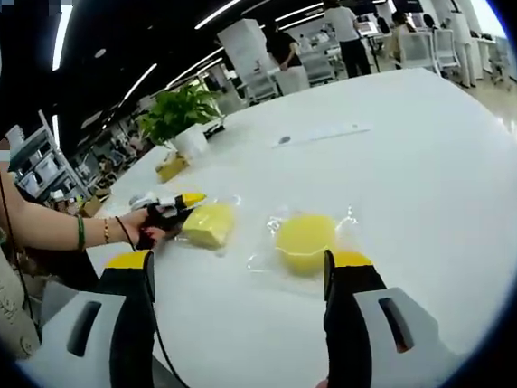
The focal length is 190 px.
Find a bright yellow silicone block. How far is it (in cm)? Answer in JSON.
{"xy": [208, 226], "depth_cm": 31.8}
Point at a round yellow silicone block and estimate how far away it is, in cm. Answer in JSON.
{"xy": [303, 240], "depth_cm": 20.9}
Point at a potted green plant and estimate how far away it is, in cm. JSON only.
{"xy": [178, 113], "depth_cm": 73.3}
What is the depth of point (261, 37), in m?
4.499
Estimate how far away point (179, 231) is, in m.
0.401
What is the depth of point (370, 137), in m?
0.355
